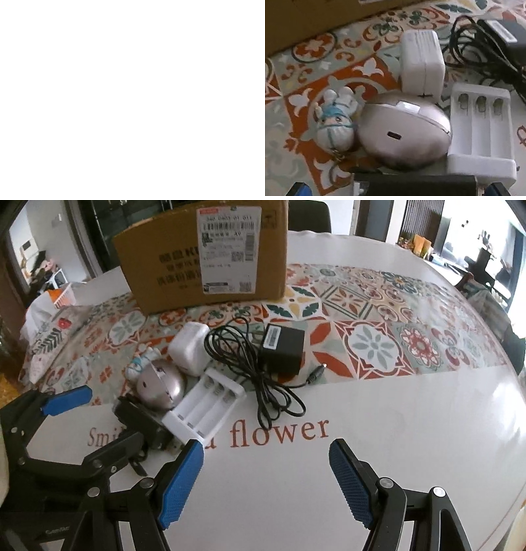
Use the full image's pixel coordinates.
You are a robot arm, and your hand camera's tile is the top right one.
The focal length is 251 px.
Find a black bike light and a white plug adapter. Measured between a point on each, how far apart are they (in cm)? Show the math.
Black bike light: at (415, 194), depth ~ 13.1 cm
White plug adapter: at (422, 60), depth ~ 15.9 cm
Difference across the image ~ 7.9 cm
Depth difference = 15.9 - 13.1 = 2.8 cm
Straight-line distance = sqrt(difference across the image**2 + depth difference**2) = sqrt(7.9**2 + 2.8**2) = 8.4 cm
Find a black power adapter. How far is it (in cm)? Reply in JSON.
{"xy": [513, 42], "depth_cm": 18.6}
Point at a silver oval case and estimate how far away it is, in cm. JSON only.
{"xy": [405, 133], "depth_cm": 14.9}
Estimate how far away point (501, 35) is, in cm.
19.1
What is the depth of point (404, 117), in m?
0.15
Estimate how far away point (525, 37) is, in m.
0.19
